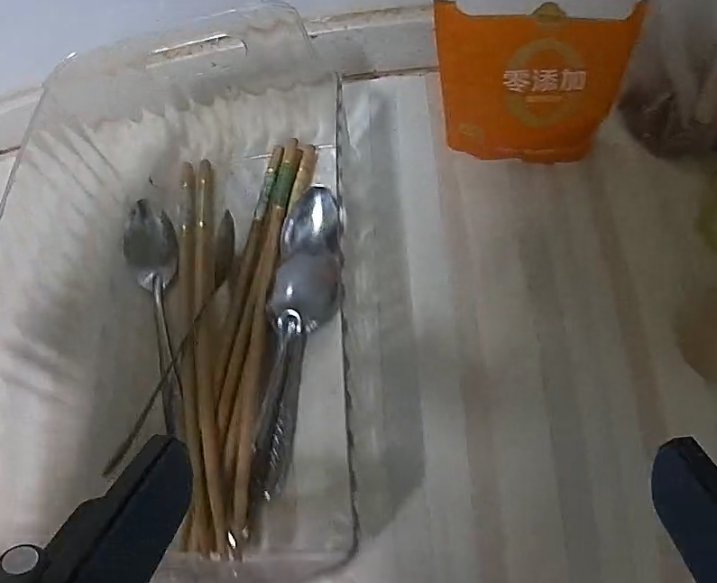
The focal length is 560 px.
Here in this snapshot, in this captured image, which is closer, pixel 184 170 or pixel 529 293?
pixel 529 293

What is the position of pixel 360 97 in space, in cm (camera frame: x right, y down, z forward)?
(-0.1, -13.1, 36.2)

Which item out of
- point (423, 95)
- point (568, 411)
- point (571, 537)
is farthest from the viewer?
point (423, 95)

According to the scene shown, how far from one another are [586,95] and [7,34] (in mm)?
398

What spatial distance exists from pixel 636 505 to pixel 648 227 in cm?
15.8

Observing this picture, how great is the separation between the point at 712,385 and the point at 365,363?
184 millimetres

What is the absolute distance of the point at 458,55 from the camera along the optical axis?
0.857ft

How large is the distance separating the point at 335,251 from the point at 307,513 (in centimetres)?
13.9

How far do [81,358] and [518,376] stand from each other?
9.99 inches

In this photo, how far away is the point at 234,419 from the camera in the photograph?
27.5cm

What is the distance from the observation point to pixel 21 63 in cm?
34.6

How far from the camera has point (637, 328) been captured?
0.873 feet

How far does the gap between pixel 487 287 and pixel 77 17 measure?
328 mm

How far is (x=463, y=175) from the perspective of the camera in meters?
0.323

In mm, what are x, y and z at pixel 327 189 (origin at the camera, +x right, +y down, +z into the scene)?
(-18, -57, 307)

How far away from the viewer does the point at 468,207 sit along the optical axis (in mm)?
313

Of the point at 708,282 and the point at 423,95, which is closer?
the point at 708,282

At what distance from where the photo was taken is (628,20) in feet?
0.763

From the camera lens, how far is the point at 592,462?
0.242m

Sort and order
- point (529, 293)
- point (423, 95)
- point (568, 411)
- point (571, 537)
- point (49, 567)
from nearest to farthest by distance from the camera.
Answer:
1. point (49, 567)
2. point (571, 537)
3. point (568, 411)
4. point (529, 293)
5. point (423, 95)

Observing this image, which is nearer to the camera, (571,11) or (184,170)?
(571,11)

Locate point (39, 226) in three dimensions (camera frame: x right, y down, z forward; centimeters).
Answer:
(-23.9, -4.6, 36.4)

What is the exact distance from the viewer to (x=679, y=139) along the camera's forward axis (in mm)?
293
